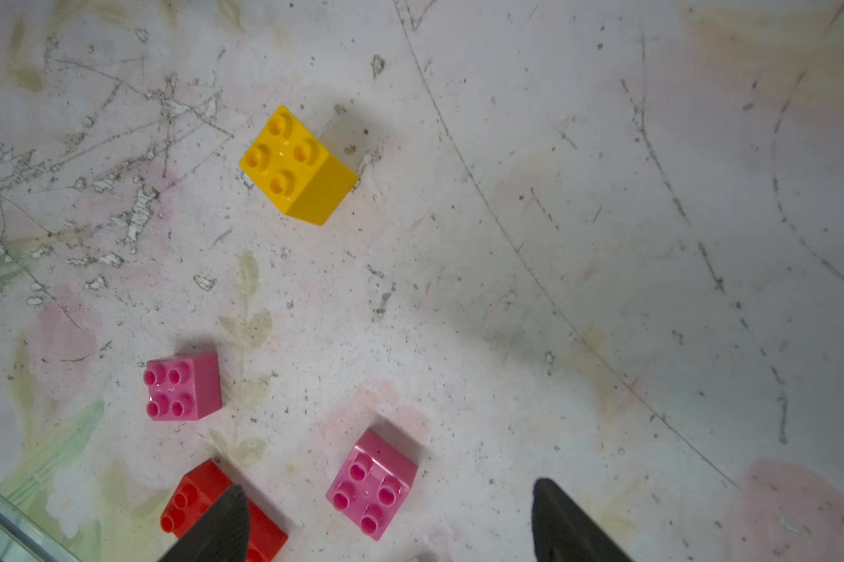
the pink square @ (370, 487) - width (centimeters): 3
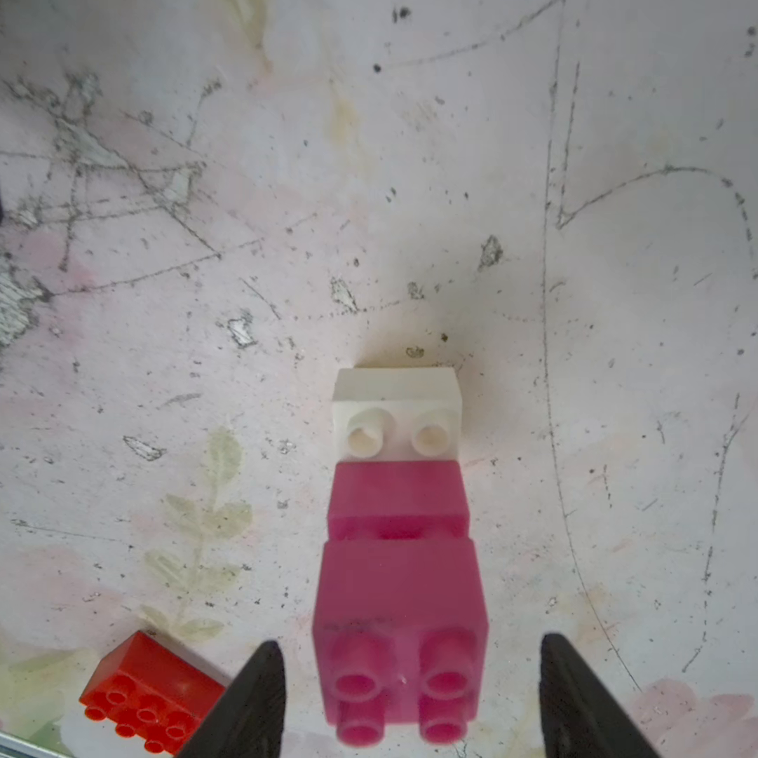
the pink square plastic brick @ (401, 613) - width (centimeters): 3
